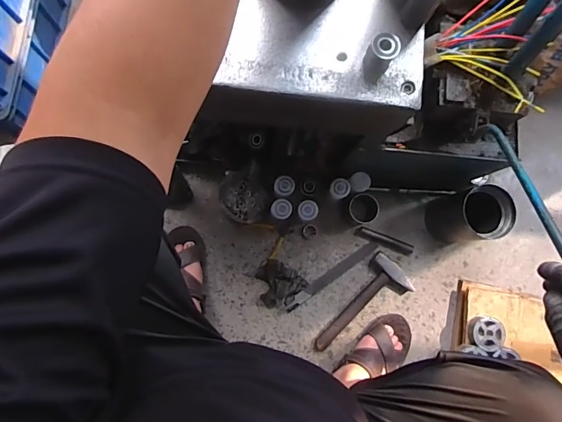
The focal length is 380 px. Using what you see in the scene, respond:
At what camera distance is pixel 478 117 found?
0.65 metres

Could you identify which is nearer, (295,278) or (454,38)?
(454,38)

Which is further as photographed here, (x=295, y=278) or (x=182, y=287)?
(x=295, y=278)

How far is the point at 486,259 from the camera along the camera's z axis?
973mm

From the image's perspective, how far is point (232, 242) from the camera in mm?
924

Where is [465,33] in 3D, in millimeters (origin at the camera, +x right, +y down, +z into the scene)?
(300, -289, 627)

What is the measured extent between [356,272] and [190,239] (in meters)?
0.41

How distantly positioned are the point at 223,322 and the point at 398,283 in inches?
16.83

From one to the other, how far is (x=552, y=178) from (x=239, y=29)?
36.71 inches

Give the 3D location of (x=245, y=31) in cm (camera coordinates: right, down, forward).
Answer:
(-5.0, -25.2, 53.7)

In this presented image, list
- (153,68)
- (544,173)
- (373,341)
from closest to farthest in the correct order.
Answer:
(153,68) < (373,341) < (544,173)

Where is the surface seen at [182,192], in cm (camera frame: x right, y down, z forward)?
(-23.4, -4.5, 90.6)

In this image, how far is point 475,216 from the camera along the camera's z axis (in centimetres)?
87.8

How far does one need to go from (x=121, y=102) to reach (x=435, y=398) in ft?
1.62

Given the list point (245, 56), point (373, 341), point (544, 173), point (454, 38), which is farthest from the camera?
point (544, 173)

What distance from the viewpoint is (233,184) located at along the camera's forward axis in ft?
2.95

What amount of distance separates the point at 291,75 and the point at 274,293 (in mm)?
522

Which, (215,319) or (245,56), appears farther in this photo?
(215,319)

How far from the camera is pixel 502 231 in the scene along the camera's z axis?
83.1 centimetres

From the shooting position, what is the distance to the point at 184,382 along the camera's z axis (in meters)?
0.34

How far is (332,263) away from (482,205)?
1.203ft

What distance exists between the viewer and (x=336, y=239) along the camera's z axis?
0.95 m

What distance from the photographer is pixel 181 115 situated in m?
0.26
